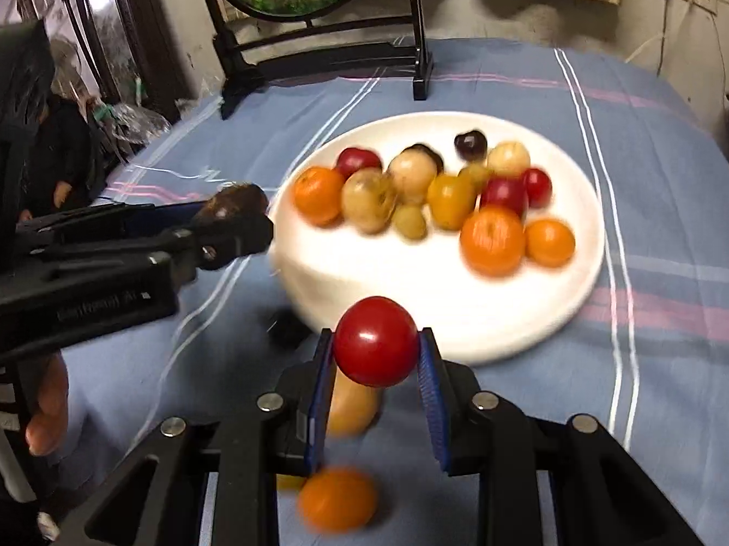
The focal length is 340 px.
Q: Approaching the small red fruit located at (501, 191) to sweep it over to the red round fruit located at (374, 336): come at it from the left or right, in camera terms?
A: right
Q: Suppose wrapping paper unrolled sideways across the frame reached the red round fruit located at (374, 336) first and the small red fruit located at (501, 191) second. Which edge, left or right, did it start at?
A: left
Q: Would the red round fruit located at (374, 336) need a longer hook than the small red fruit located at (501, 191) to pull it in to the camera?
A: no
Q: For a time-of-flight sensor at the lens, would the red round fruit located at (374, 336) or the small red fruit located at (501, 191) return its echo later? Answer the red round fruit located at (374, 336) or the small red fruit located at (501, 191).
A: the small red fruit
